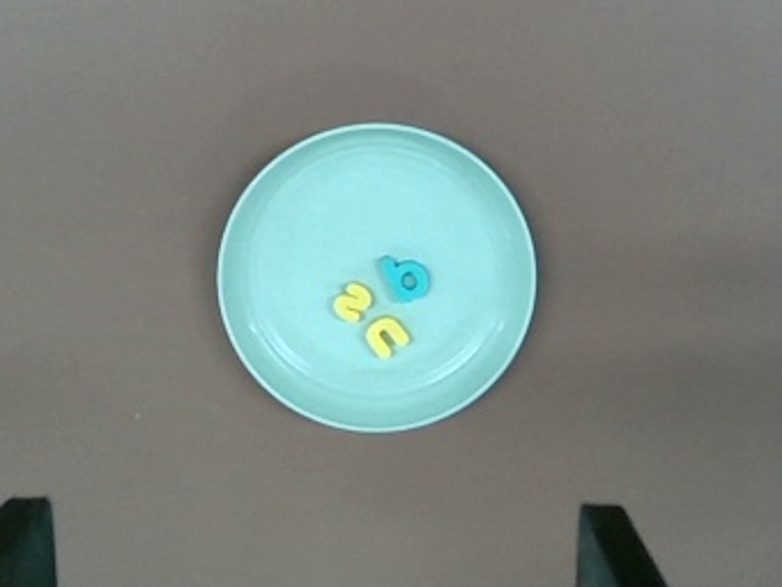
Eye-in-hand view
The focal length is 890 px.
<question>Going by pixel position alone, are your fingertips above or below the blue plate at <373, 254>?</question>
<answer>The fingertips appear below the blue plate at <373, 254> in the photo.</answer>
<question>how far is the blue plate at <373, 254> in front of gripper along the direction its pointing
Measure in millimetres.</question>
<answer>409 millimetres along the approach axis.</answer>
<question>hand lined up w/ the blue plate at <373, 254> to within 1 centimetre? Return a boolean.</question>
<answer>False</answer>
